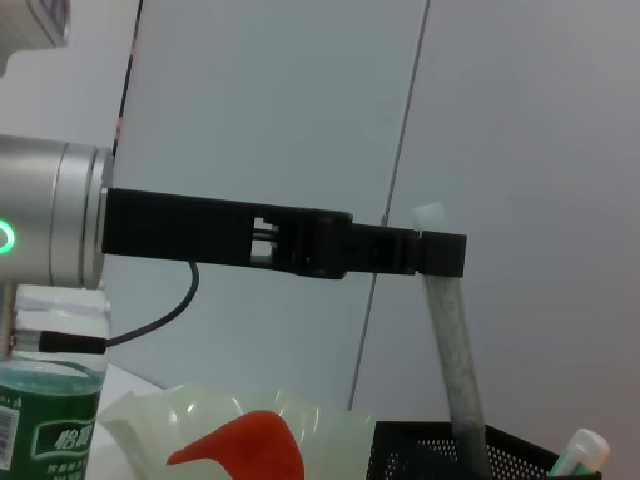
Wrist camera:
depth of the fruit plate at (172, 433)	53.4cm
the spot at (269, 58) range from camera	72.4cm
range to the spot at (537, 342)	51.4cm
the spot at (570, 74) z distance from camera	51.9cm
